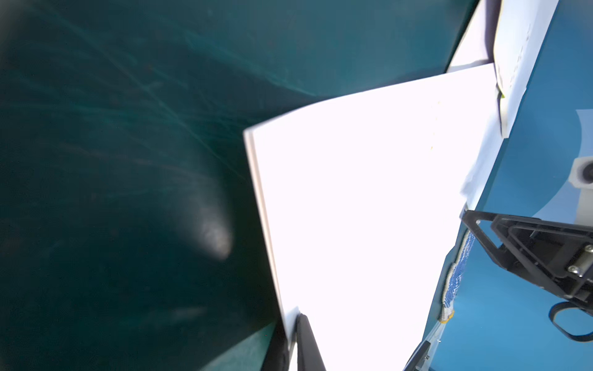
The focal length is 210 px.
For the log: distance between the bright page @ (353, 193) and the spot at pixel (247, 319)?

~0.071 m

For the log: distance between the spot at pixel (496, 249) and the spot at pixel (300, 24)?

~0.329 m

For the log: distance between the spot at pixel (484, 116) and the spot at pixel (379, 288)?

~0.205 m

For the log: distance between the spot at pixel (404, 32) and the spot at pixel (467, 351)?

~0.800 m

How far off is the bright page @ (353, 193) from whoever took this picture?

~0.100 m

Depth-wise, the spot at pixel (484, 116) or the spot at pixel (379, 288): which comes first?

the spot at pixel (379, 288)

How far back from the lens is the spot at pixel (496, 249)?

~0.253 m

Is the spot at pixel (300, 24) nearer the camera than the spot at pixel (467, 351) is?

yes

